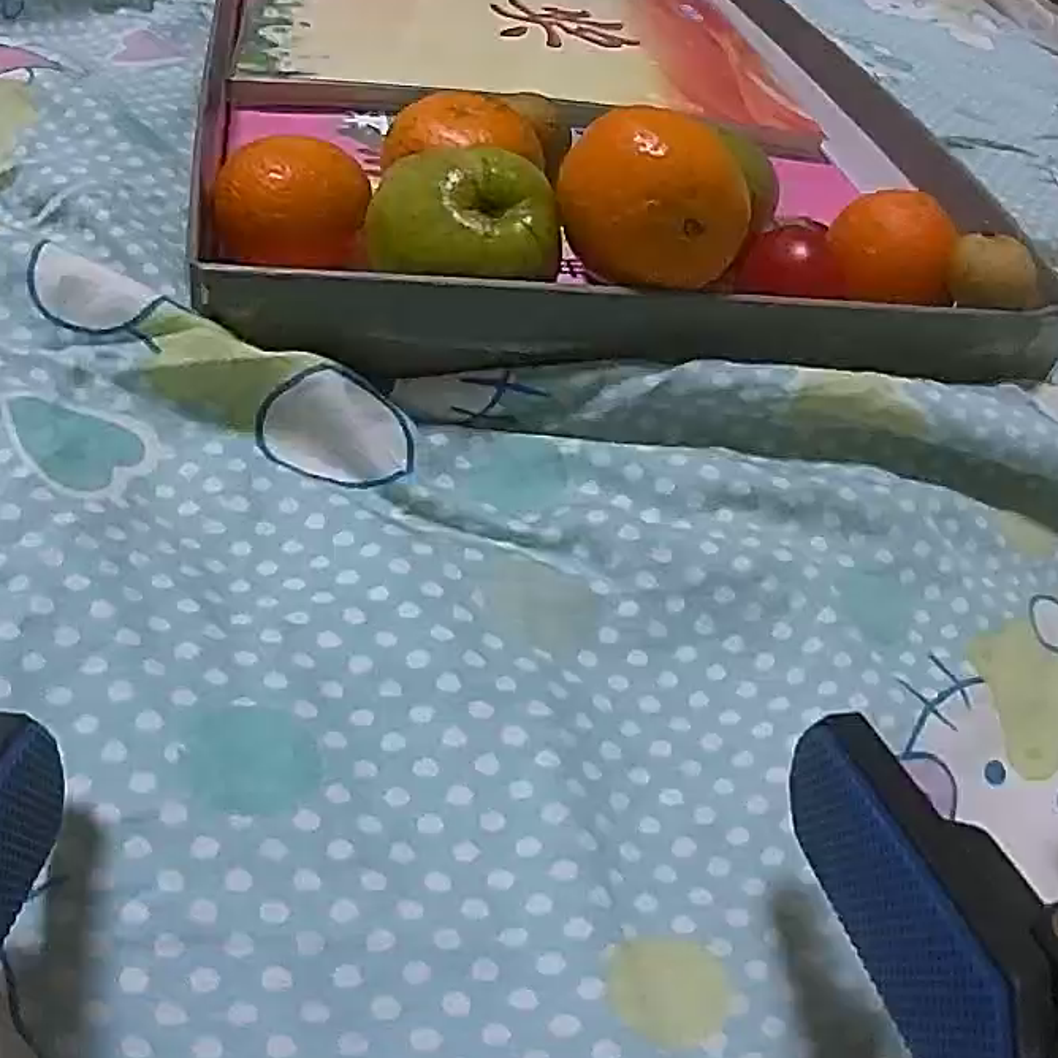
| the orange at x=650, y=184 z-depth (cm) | 18 |
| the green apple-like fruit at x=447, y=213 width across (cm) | 4 |
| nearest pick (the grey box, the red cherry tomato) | grey box |
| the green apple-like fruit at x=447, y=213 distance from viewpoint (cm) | 19 |
